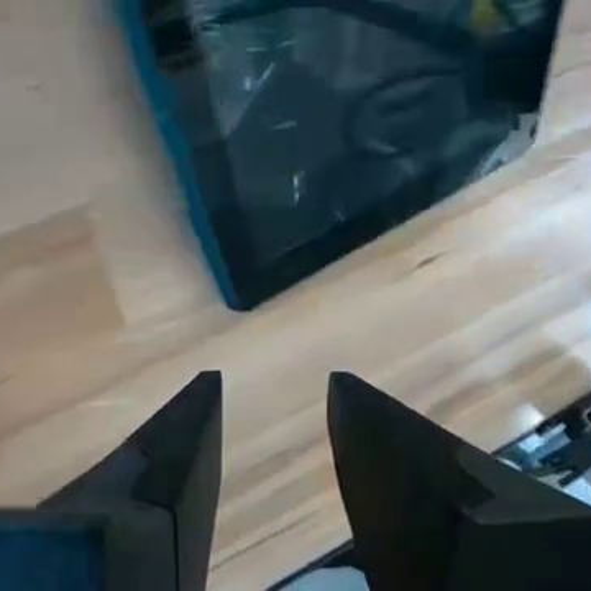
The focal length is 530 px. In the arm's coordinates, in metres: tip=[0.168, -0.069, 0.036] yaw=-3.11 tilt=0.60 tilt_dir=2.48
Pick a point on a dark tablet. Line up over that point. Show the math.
Dark tablet: at (353, 133)
Where the gripper would land: (169, 255)
Error right in the picture ~ 0.054 m
Error up in the picture ~ 0.026 m
Picture right, in the arm's axes = (cos(yaw), sin(yaw)) = (cos(-3.11), sin(-3.11)) = (-1.000, -0.032)
Picture up, in the arm's axes = (-sin(yaw), cos(yaw)) = (0.032, -1.000)
Move = error right * picture right + error up * picture up = 0.054 * (-1.000, -0.032) + 0.026 * (0.032, -1.000) = (-0.053, -0.028) m
Target = tip + move = (0.168, -0.069) + (-0.053, -0.028) = (0.115, -0.097) m
Distance to move = sqrt((-0.053)**2 + (-0.028)**2) = 0.060 m
Lined up before the move (within 0.02 m)? 0.060 >= 0.02, so no
